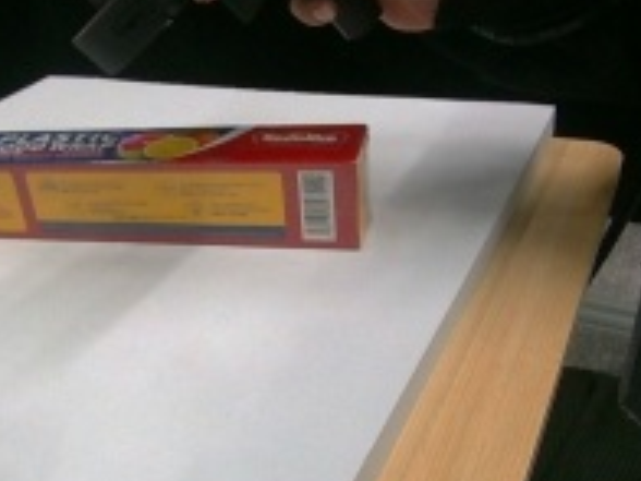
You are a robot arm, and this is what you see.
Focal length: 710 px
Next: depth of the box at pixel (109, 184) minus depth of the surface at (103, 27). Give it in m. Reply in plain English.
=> 0.100m farther.
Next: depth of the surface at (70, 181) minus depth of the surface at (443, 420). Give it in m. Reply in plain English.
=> 0.099m farther.
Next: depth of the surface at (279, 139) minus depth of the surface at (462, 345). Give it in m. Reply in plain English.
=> 0.055m farther.
